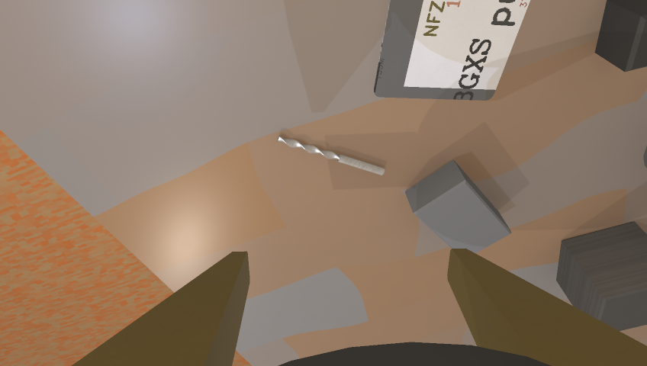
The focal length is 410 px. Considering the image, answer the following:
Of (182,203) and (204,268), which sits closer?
(182,203)

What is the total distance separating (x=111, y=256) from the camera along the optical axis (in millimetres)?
1518

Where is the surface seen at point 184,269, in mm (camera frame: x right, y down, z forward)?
(-80, 50, 233)

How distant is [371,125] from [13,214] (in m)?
1.569

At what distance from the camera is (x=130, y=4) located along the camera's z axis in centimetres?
14.2

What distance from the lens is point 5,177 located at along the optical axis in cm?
125.0

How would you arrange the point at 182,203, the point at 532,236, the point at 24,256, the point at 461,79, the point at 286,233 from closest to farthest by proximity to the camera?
the point at 461,79 < the point at 182,203 < the point at 286,233 < the point at 532,236 < the point at 24,256

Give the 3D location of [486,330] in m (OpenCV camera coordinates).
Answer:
(0.040, 0.036, 0.101)

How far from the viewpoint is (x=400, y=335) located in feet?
1.004

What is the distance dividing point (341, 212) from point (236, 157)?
6.4 cm

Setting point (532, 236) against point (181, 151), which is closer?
point (181, 151)

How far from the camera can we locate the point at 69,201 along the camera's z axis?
4.378 feet

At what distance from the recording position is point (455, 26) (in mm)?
157

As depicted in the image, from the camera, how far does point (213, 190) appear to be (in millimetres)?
198

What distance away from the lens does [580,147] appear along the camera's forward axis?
0.204 meters

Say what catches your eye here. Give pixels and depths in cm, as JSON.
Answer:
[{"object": "cube", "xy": [624, 34], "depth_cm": 15.1}, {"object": "block", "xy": [457, 210], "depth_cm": 19.9}]

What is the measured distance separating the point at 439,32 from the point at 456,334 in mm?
241

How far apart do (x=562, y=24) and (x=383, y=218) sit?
120 mm
